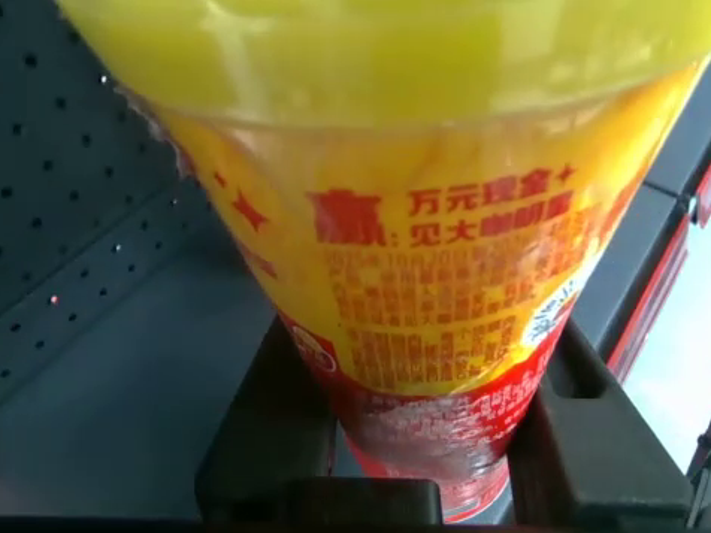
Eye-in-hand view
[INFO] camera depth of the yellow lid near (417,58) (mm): 34
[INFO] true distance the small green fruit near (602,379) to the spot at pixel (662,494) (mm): No small green fruit in this image.
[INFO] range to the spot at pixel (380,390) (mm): 67
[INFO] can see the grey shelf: YES.
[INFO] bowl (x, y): No bowl in this image.
